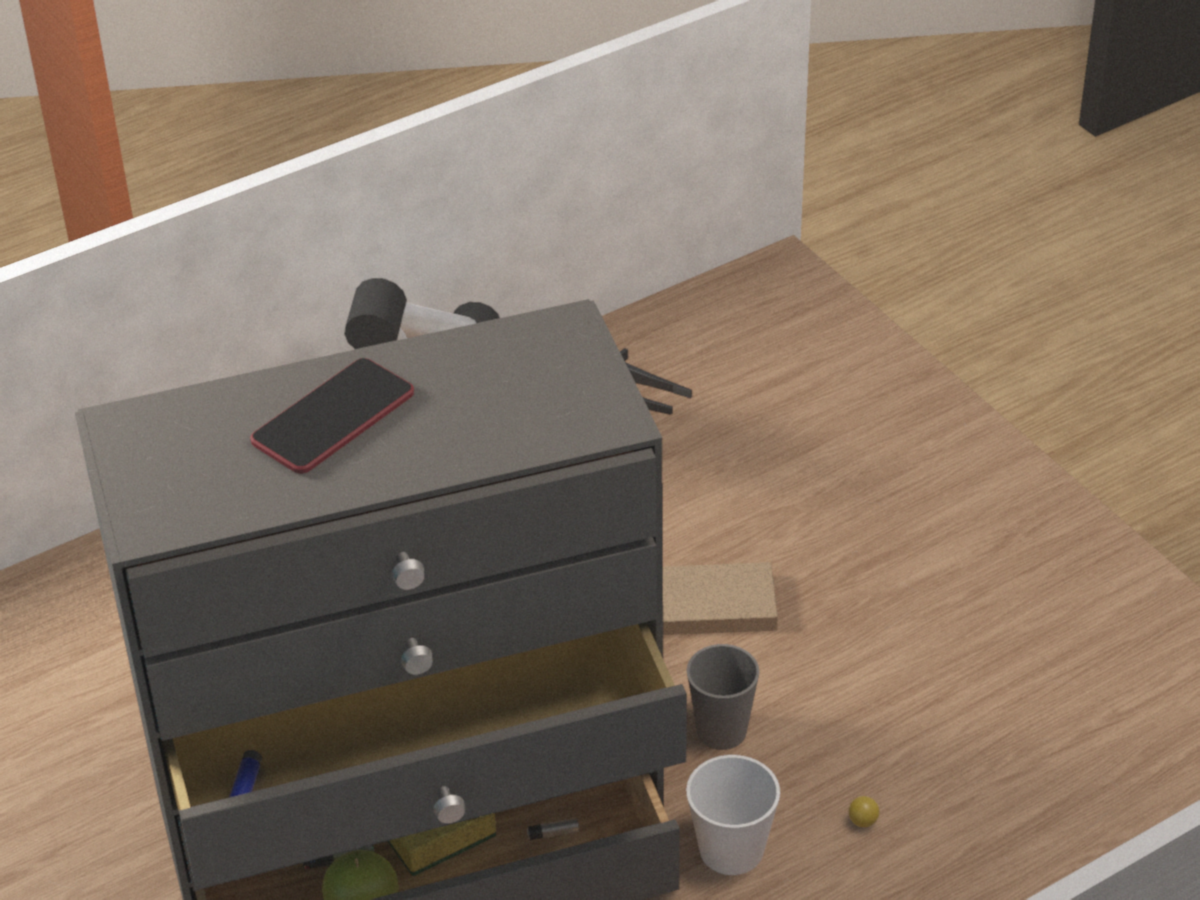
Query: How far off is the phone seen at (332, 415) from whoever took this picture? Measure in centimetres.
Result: 216
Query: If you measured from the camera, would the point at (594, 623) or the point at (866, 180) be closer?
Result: point at (594, 623)
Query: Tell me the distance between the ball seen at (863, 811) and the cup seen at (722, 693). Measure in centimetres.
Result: 21
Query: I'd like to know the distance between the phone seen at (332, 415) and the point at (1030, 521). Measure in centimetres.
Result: 98
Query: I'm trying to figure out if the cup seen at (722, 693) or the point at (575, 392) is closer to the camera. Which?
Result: point at (575, 392)
